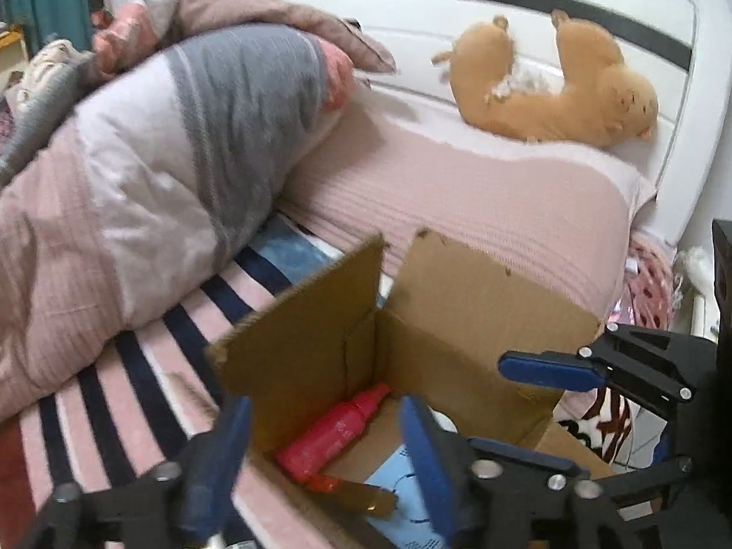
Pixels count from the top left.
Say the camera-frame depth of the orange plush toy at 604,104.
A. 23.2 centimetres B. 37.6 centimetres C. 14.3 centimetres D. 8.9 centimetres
B
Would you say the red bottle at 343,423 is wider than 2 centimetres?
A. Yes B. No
A
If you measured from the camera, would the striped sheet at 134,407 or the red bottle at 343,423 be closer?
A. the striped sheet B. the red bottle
B
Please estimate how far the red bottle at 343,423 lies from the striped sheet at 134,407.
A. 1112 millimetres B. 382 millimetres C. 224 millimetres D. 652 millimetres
C
